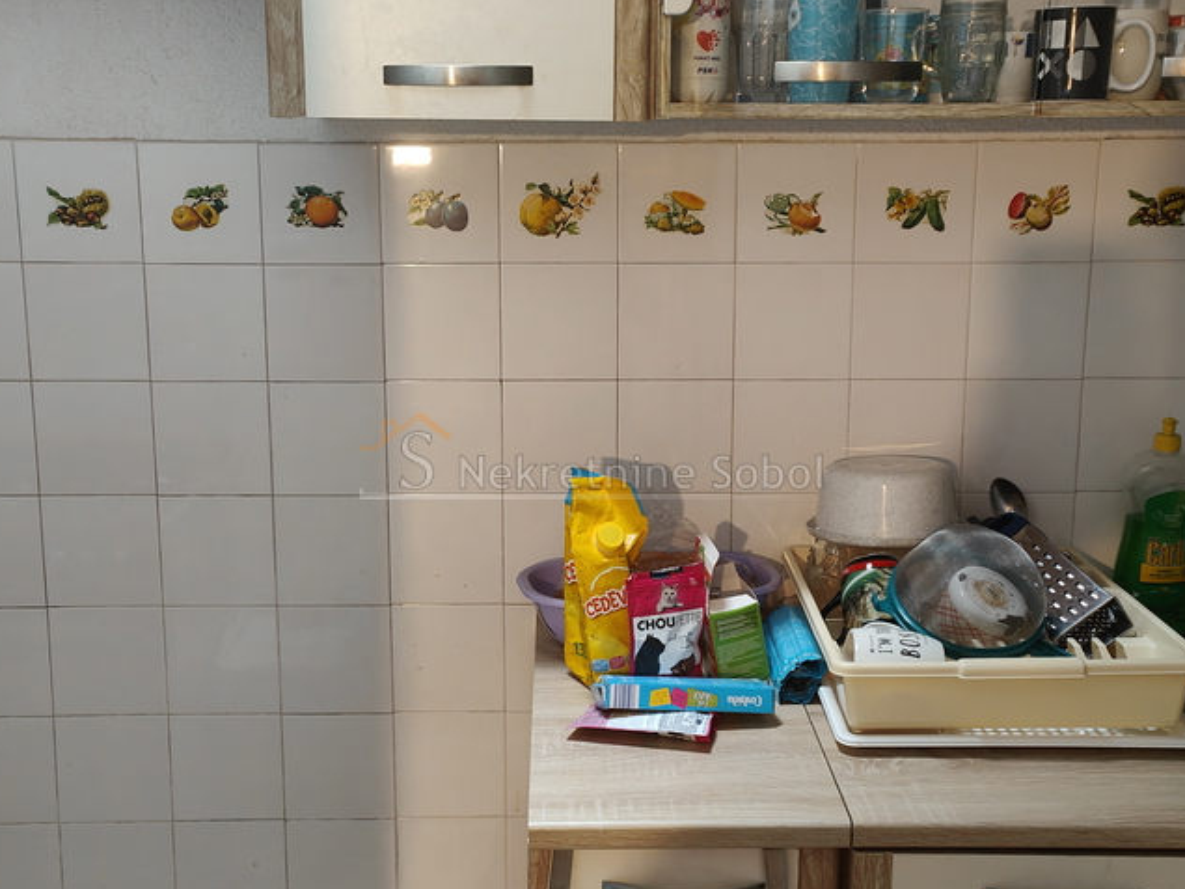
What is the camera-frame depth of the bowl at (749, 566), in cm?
177.8
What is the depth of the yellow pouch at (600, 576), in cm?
163.6
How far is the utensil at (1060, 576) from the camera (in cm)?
161.8
